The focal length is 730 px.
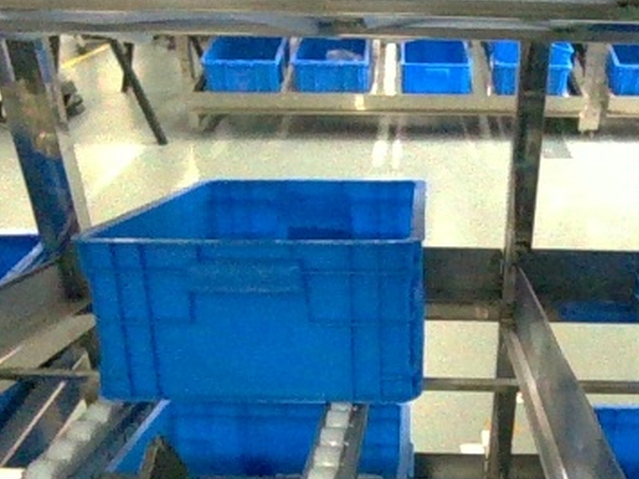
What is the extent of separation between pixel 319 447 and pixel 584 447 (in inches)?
9.23

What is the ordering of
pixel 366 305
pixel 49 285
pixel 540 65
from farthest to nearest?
1. pixel 49 285
2. pixel 540 65
3. pixel 366 305

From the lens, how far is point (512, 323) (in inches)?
39.74

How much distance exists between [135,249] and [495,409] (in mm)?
709

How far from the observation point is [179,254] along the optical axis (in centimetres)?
68.0

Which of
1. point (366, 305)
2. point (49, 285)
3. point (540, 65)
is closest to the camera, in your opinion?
point (366, 305)

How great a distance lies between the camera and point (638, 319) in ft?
3.311

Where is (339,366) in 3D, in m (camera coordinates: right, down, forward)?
(0.018, 0.121, 0.693)

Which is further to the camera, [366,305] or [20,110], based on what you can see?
[20,110]

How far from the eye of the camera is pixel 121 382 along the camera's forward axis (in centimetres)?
72.3

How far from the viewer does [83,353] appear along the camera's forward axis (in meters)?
1.135

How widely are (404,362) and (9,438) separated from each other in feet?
1.969

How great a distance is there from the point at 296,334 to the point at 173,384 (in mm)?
132

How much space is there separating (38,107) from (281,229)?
1.142 feet

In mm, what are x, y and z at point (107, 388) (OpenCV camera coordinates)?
(-202, 145, 727)

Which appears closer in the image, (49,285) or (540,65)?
(540,65)

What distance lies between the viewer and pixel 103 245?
2.253 feet

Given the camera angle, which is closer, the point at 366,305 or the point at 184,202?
the point at 366,305

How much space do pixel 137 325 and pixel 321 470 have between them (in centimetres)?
23.0

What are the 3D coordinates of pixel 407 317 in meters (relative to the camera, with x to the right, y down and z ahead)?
(0.082, 0.073, 0.678)

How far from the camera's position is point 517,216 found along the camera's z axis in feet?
3.288

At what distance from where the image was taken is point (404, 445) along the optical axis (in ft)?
3.732

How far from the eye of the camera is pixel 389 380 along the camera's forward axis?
2.276 ft
